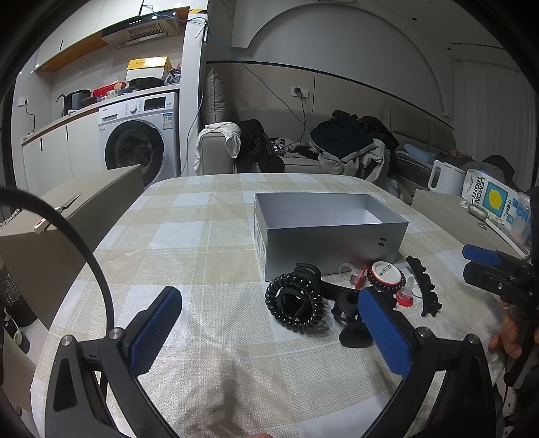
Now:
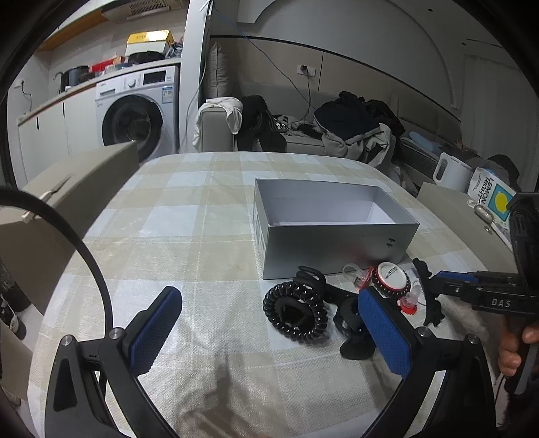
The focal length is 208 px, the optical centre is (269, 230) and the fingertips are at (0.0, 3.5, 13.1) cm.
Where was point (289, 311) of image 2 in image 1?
[290, 303]
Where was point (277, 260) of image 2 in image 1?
[276, 262]
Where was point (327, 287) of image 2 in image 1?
[325, 284]
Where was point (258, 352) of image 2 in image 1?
[262, 343]
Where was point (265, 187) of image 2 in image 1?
[263, 199]
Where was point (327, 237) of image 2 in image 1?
[322, 239]
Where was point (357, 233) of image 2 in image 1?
[349, 235]
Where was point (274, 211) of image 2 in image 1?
[272, 219]
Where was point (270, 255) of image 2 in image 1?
[270, 255]
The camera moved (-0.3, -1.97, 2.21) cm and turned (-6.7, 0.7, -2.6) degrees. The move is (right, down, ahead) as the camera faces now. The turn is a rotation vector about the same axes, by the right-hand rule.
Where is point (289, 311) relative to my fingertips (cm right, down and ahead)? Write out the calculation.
Match in image 1: (290, 303)
Lens distortion: small
With the camera's turn undone = (290, 303) rotated by (6.7, -0.7, 2.6) degrees = (284, 277)
Parallax in y = 277 - 311 = -34 px
Pixels from centre = 277 - 230 = 47 px
Depth = (focal length · move down - pixels from centre · move ahead) / parallax = (208 · (-1.97) - 47 · 2.21) / (-34) = (-409.76 - 103.87) / (-34) = -513.63 / (-34) = 15.1 cm
Right of the camera ≈ 1.6 cm
Down from the camera ≈ 6.2 cm
From the fingertips = (right, down, depth) - fingertips = (1.6, 6.2, 15.1) - (0.0, 3.5, 13.1) = (1.6, 2.7, 2.0) cm
Between the fingers? no
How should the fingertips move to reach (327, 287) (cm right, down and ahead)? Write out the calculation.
Match in image 1: (325, 284)
Lens distortion: small
With the camera's turn undone = (325, 284) rotated by (6.7, -0.7, 2.6) degrees = (319, 261)
Parallax in y = 261 - 287 = -26 px
Pixels from centre = 261 - 230 = 31 px
Depth = (focal length · move down - pixels from centre · move ahead) / parallax = (208 · (-1.97) - 31 · 2.21) / (-26) = (-409.76 - 68.51) / (-26) = -478.27 / (-26) = 18.4 cm
Right of the camera ≈ 5.5 cm
Down from the camera ≈ 5.4 cm
From the fingertips = (right, down, depth) - fingertips = (5.5, 5.4, 18.4) - (0.0, 3.5, 13.1) = (5.5, 1.9, 5.3) cm
Between the fingers? no
